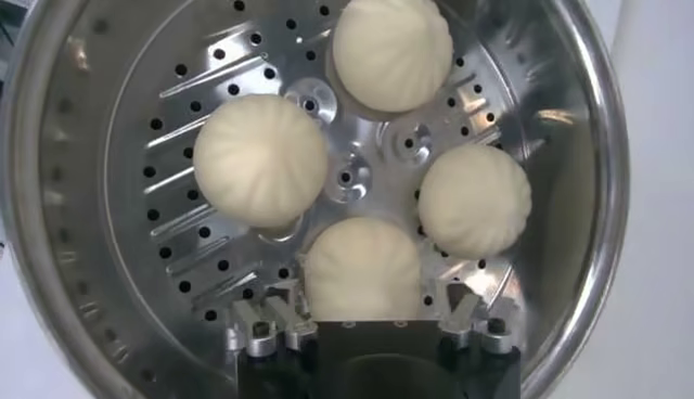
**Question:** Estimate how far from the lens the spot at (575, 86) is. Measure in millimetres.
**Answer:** 222

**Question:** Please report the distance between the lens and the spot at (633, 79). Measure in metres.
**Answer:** 0.441

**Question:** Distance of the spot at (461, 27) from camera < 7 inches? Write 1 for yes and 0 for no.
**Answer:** 0

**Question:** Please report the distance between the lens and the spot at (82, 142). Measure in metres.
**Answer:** 0.179

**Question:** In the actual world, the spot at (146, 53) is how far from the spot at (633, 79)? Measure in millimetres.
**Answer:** 533

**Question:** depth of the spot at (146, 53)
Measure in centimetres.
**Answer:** 20.9

